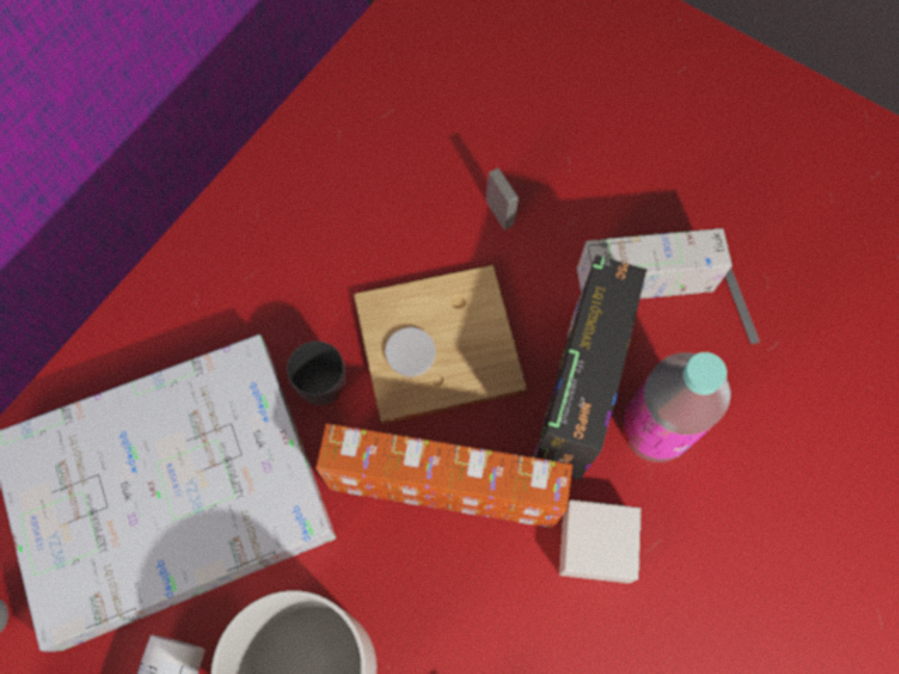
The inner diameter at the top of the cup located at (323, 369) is 2.0 in.
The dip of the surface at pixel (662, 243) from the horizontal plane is 0°.
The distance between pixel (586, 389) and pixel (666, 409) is 2.6 in.
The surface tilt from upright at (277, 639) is 90°.
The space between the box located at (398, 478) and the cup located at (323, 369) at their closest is 1.6 in.
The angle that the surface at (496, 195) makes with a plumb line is 2°.
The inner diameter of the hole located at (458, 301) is 0.6 in.
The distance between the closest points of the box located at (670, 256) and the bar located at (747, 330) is 0.5 in.
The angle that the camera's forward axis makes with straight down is 20°.
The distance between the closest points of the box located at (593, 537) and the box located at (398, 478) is 0.3 in.
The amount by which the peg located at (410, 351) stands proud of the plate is 0.3 in.
